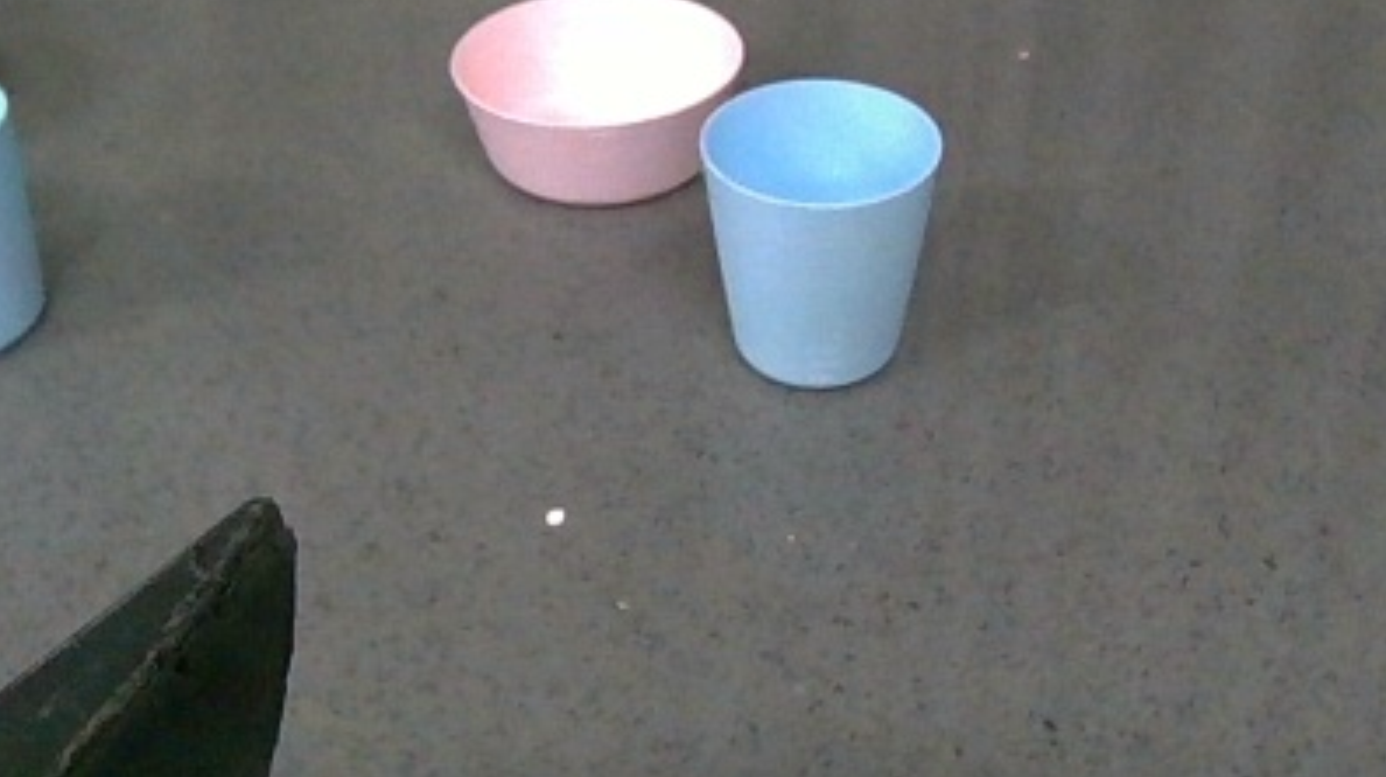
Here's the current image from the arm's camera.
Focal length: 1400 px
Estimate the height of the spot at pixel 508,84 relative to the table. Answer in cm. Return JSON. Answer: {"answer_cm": 1.9}
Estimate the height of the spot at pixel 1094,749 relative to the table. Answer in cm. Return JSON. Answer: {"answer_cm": 0.0}
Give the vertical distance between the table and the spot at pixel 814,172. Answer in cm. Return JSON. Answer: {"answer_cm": 5.4}
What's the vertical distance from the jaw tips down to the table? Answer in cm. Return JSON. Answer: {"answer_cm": 22.8}
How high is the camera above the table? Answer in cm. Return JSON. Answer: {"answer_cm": 30.2}
